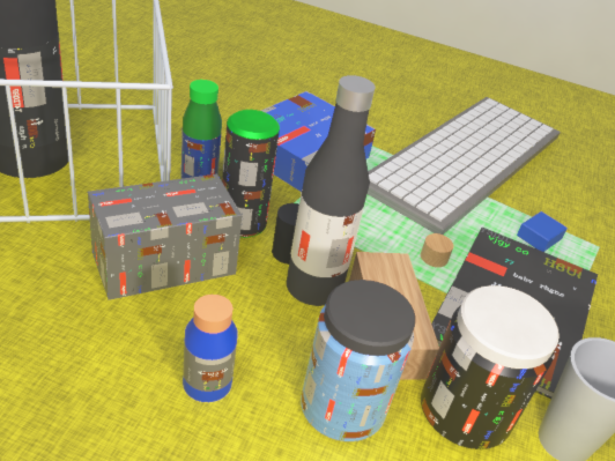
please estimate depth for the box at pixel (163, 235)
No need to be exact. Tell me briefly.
Somewhere near 63 centimeters.
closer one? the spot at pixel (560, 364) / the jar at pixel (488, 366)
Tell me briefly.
The jar at pixel (488, 366), by the look of it.
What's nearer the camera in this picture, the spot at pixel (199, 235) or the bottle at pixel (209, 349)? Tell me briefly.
Closer: the bottle at pixel (209, 349)
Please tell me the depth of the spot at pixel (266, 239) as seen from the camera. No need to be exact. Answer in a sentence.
It's roughly 75 centimeters from the lens.
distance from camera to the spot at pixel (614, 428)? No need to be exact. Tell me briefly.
Around 54 centimeters.
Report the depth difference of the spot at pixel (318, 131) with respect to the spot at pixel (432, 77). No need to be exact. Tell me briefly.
Just about -28 centimeters.
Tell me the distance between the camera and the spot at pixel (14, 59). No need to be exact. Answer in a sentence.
That's 69 centimeters.
